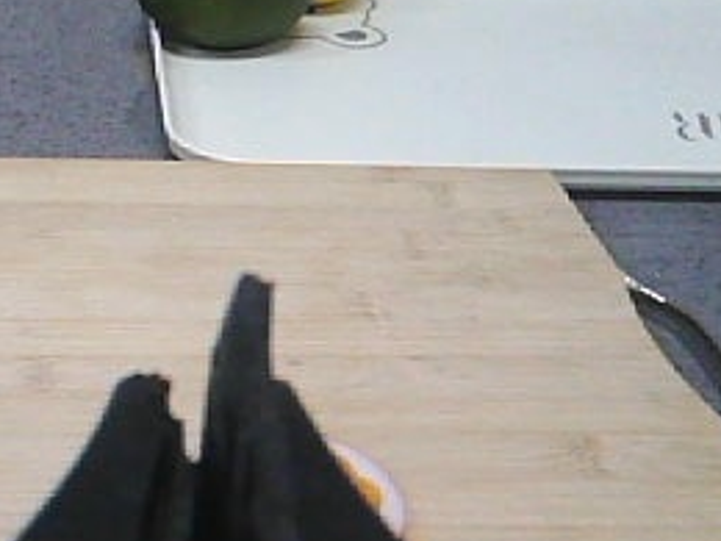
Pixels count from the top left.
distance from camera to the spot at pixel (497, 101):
64.5 cm
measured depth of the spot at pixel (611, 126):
63.3 cm
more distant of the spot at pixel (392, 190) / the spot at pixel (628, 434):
The spot at pixel (392, 190)
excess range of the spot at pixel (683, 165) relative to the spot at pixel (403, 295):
15.2 cm
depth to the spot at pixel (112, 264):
44.9 cm
